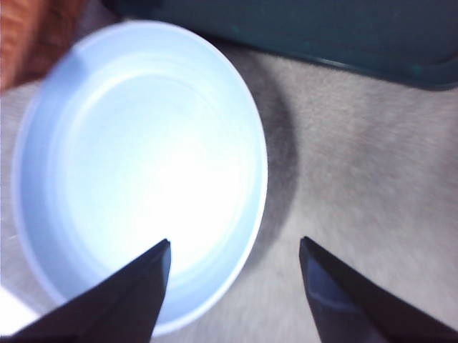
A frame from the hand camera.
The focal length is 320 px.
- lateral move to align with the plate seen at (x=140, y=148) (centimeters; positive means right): -7.0
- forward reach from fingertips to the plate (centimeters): 12.3
